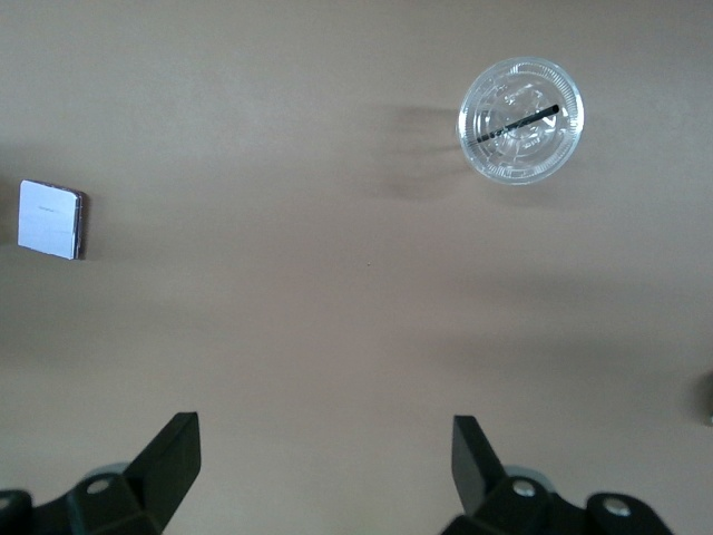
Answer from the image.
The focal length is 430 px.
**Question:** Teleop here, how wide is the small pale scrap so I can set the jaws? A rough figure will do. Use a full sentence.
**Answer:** From the image, the width of the small pale scrap is estimated at 8 cm.

